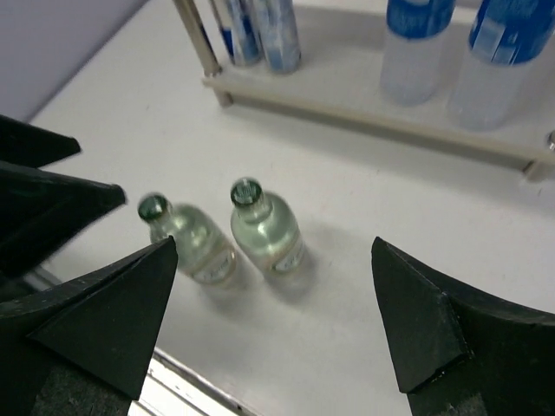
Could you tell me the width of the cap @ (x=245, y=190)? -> About 26 mm.
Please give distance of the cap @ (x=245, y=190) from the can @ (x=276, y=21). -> About 252 mm.
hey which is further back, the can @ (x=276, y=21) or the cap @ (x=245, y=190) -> The can.
